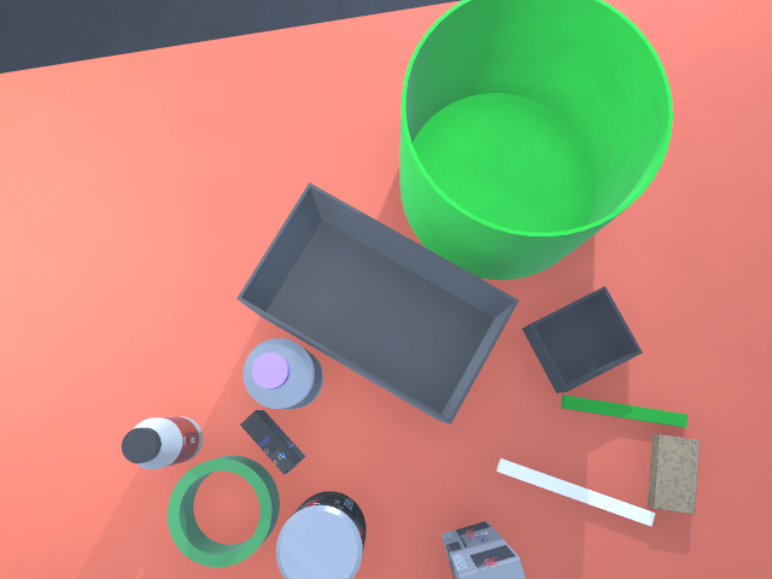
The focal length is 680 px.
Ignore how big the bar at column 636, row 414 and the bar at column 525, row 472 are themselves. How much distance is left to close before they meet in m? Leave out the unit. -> 0.07
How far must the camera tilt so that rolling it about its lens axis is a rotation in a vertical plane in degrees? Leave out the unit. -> 80
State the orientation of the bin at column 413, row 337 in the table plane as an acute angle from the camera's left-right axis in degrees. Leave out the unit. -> 30
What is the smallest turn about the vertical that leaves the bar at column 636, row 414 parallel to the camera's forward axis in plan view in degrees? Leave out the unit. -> 81
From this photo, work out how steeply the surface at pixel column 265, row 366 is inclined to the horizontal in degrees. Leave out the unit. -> 0
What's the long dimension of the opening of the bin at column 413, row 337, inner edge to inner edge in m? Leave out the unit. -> 0.21
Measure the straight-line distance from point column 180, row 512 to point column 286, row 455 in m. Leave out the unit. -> 0.11
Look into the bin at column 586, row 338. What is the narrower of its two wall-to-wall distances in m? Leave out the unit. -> 0.07
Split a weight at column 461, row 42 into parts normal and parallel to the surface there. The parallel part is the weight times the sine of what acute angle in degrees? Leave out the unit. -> 90
